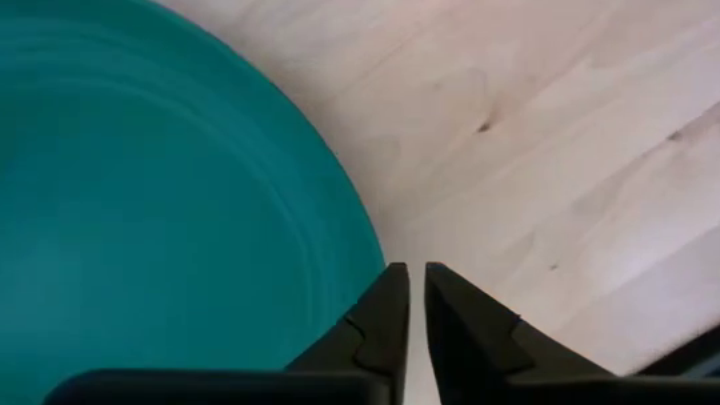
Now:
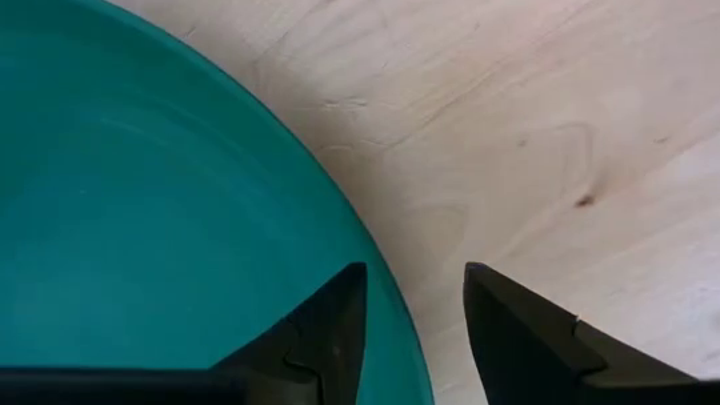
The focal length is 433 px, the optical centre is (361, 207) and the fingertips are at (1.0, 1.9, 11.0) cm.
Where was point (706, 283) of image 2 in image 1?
[568, 180]
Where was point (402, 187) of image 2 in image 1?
[353, 123]
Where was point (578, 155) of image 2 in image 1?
[476, 93]
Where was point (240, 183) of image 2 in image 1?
[225, 127]
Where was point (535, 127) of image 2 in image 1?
[444, 73]
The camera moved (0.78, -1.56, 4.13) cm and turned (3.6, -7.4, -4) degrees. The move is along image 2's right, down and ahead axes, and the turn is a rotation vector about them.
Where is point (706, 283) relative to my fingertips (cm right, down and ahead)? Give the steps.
Same point in image 1: (568, 180)
Lens distortion: small
Without the rotation = (568, 180) rotated by (-3.6, 7.4, 4) degrees = (642, 224)
Shift in x = 642 − 706 = -64 px
Pixels from centre = 642 − 361 = 281 px
Depth = (focal length × move right − pixels from centre × move ahead) ÷ shift = (433 × 0.78 − 281 × 4.13) ÷ (-64) = (337.74 − 1160.53) ÷ (-64) = -822.79 ÷ (-64) = 12.9 cm
Right of the camera = (x − centre x) × depth ÷ focal length = (706 − 361) × 12.9 ÷ 433 = 10.3 cm
Down from the camera = (y − centre y) × depth ÷ focal length = (283 − 207) × 12.9 ÷ 433 = 2.3 cm
Offset = (right, down, depth) − fingertips = (10.3, 2.3, 12.9) − (1.0, 1.9, 11.0) = (9.3, 0.4, 1.9) cm
If I closed now, would that point be between the fingertips? no
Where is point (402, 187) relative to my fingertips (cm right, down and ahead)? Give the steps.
Same point in image 1: (353, 123)
Lens distortion: small
Without the rotation = (353, 123) rotated by (-3.6, 7.4, 4) degrees = (414, 152)
Shift in y = 152 − 187 = -35 px
Pixels from centre = 152 − 207 = -55 px
Depth = (focal length × move down − pixels from centre × move ahead) ÷ shift = (433 × (-1.56) − (-55) × 4.13) ÷ (-35) = (-675.48 − (-227.15)) ÷ (-35) = -448.33 ÷ (-35) = 12.8 cm
Right of the camera = (x − centre x) × depth ÷ focal length = (402 − 361) × 12.8 ÷ 433 = 1.2 cm
Down from the camera = (y − centre y) × depth ÷ focal length = (187 − 207) × 12.8 ÷ 433 = -0.6 cm
Offset = (right, down, depth) − fingertips = (1.2, -0.6, 12.8) − (1.0, 1.9, 11.0) = (0.2, -2.5, 1.8) cm
If I closed now, would that point be between the fingertips? no
